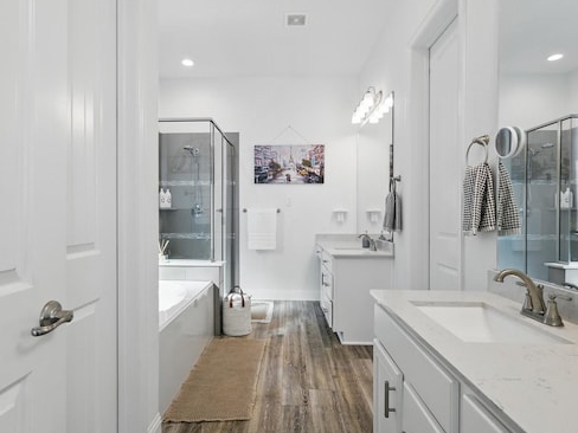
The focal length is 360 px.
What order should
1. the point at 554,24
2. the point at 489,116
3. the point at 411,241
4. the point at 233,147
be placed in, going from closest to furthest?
the point at 554,24 < the point at 489,116 < the point at 411,241 < the point at 233,147

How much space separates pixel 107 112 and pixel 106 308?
741 millimetres

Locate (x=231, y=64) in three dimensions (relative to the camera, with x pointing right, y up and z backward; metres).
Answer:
(-0.65, 1.72, -4.02)

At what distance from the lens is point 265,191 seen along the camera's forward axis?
4393mm

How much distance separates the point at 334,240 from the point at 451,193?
2318 millimetres

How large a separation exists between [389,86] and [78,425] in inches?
121

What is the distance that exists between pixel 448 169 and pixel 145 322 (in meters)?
1.83

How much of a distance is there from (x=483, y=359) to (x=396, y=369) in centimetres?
50

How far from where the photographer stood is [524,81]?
1.34 m

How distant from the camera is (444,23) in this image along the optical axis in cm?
214

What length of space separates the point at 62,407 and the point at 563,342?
1323 mm

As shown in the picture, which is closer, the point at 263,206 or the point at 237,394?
the point at 237,394

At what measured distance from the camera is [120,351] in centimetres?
139

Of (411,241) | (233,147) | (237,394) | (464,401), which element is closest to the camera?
(464,401)

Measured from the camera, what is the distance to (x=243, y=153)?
4.37m

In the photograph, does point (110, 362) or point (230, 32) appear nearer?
point (110, 362)

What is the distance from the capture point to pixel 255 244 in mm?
4289

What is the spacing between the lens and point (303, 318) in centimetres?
369

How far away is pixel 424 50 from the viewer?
8.19ft

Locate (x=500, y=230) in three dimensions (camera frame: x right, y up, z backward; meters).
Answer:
(0.87, -0.06, -1.51)

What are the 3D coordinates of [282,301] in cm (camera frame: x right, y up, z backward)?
(-9, -104, -434)

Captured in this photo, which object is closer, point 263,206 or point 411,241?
point 411,241

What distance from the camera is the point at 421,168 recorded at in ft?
8.18
